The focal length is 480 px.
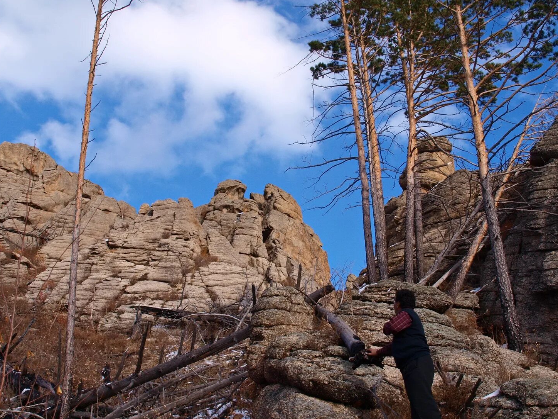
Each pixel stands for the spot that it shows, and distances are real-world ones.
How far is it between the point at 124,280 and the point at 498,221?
15.8m

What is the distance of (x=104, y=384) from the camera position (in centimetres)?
956

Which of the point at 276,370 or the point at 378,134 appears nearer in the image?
the point at 276,370

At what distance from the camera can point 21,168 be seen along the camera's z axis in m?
37.4

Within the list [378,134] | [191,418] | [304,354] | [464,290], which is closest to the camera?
[304,354]

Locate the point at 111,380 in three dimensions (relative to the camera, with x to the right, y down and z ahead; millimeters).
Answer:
(-4021, 4100, 11497)

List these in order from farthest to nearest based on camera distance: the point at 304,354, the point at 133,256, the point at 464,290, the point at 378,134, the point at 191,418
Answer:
the point at 133,256, the point at 378,134, the point at 464,290, the point at 191,418, the point at 304,354

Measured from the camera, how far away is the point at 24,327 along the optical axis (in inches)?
686

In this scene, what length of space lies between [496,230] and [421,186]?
10479 mm

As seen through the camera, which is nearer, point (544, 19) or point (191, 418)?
point (191, 418)

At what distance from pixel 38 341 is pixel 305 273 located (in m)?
13.4

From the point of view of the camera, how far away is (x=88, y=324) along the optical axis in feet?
62.7

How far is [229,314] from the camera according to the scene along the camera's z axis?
535 inches

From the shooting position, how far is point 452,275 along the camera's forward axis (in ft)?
51.7

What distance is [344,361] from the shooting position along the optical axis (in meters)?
6.79

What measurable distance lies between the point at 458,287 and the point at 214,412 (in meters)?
8.37

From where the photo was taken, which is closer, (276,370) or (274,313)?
(276,370)

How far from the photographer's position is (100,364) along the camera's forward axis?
14.3 meters

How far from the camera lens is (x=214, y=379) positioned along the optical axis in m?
9.52

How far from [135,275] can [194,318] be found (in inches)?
254

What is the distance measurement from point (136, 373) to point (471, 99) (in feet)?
39.8

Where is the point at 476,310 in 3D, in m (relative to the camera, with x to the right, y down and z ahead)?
(5.83, 2.99, 14.11)

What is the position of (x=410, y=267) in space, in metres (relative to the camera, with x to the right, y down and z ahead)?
(4.11, 1.81, 14.92)
